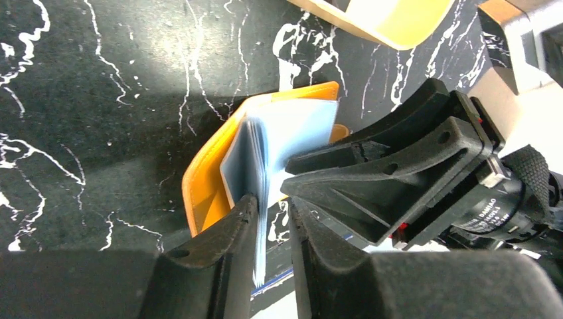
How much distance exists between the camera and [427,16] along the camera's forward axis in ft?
0.602

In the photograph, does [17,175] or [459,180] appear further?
[459,180]

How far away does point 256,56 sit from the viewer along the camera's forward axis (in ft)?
0.559

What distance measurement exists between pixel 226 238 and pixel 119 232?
0.130m

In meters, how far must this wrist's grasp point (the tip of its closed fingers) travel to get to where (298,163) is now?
0.074

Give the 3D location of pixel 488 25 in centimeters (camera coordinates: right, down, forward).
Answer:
(10.8, -6.9, 14.4)

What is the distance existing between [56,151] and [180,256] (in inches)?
4.33

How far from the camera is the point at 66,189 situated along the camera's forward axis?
0.148 meters

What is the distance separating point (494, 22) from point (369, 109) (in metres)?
0.135

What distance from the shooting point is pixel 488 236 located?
0.625 ft

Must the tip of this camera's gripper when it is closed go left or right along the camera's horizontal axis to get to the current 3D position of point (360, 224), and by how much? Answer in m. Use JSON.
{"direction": "right", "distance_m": 0.062}

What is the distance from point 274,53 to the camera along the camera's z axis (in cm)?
17.6

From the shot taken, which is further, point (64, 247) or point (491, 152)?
point (64, 247)

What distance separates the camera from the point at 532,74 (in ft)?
0.441

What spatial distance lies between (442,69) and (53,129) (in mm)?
345

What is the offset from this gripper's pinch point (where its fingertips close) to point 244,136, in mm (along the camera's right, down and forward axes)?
(-16, -33, 21)

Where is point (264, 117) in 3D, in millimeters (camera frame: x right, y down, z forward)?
(-7, -28, 183)

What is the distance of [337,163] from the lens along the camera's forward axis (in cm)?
21.4

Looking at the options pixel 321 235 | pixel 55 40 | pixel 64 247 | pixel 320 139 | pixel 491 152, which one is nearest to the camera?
pixel 321 235

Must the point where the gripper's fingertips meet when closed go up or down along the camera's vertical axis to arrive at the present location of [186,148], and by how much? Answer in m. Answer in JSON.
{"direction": "up", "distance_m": 0.026}

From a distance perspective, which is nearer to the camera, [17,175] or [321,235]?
[321,235]

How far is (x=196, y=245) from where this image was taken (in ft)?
0.257

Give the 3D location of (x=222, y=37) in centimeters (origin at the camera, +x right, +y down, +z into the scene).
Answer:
(-2.9, -6.7, 15.3)

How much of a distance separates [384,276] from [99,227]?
182 mm

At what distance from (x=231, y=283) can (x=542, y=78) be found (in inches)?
6.49

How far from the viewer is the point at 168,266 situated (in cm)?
4.2

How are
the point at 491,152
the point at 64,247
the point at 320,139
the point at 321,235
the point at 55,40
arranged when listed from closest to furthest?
the point at 321,235 → the point at 55,40 → the point at 491,152 → the point at 64,247 → the point at 320,139
